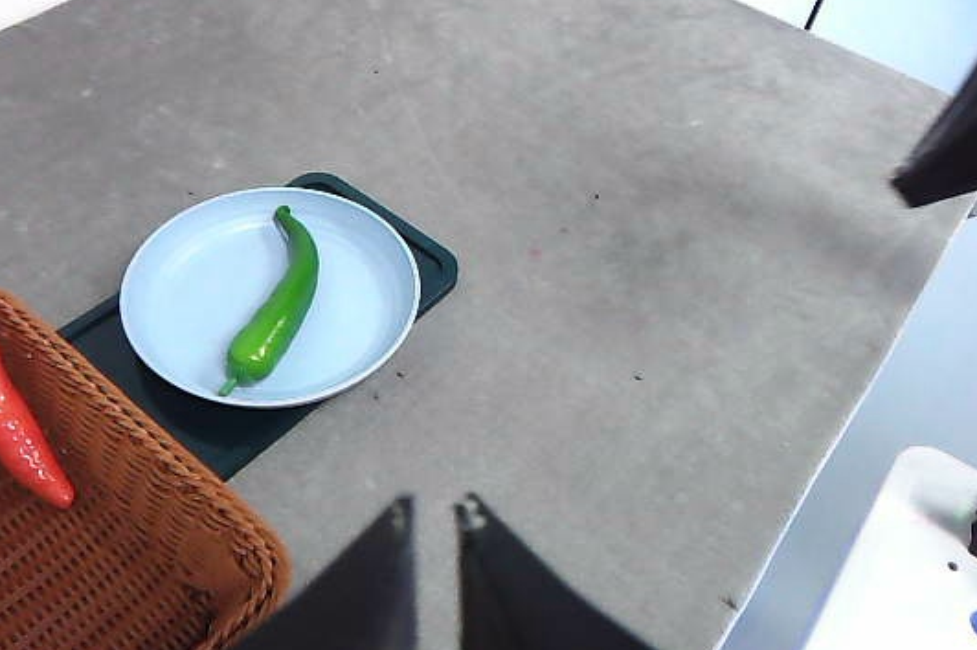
Question: Verify: width of the plate at 201,274 > 400 millimeters? Format: JSON
Answer: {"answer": false}

Question: Which is the more distant of the plate at 201,274 and the dark green tray at 226,436? Format: JSON
Answer: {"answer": "plate"}

